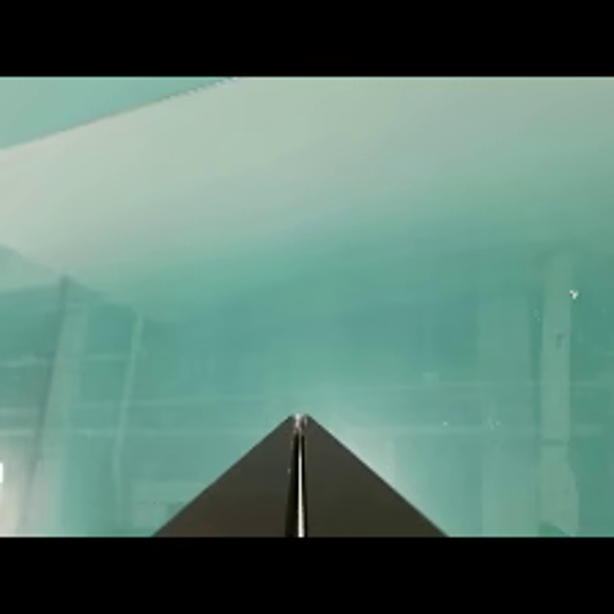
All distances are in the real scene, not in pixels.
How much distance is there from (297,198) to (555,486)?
28.8 cm

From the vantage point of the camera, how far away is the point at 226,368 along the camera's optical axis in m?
0.503

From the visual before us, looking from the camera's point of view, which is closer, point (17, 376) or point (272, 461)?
point (272, 461)

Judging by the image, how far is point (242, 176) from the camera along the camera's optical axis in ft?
1.804

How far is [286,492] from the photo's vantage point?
129 millimetres

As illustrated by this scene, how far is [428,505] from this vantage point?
408mm

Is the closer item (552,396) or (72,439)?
(552,396)

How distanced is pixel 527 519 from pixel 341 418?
13.5cm

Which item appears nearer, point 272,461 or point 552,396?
point 272,461

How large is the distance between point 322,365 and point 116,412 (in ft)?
0.626

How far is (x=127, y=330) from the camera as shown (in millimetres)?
562

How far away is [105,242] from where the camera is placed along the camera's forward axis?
604 mm

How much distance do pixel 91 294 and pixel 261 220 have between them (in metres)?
0.183

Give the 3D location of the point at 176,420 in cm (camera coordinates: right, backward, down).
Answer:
(-7.2, -50.7, 6.4)

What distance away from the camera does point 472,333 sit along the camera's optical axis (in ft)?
1.378

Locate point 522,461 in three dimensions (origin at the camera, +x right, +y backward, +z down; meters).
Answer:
(0.157, -0.387, 0.074)

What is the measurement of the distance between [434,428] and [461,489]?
41mm

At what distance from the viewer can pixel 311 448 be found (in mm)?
143

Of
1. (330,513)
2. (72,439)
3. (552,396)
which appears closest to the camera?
(330,513)

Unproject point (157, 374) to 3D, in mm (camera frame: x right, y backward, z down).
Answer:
(-92, -533, 28)

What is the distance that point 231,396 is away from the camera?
1.629 feet

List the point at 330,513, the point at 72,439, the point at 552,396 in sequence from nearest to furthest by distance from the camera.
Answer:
the point at 330,513 → the point at 552,396 → the point at 72,439

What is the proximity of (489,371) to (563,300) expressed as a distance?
6.4 cm
